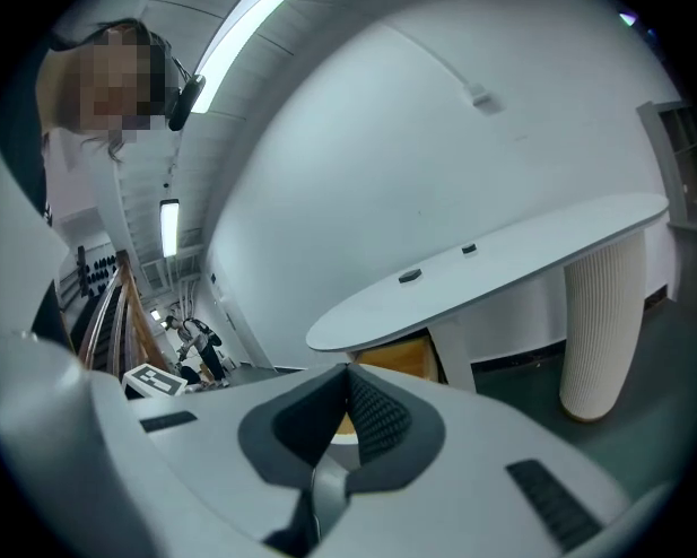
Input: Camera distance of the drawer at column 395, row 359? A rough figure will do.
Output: about 49 cm
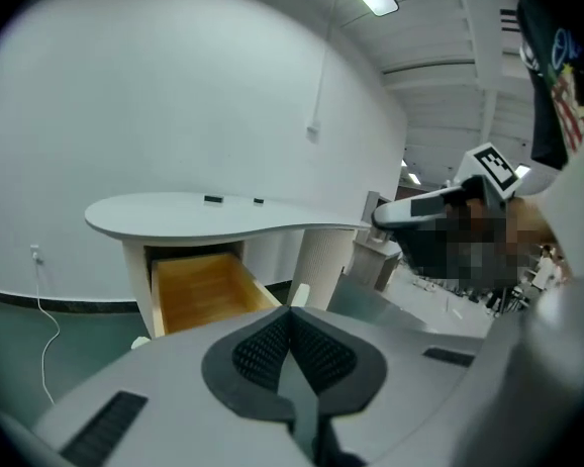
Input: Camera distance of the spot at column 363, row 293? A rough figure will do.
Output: about 154 cm
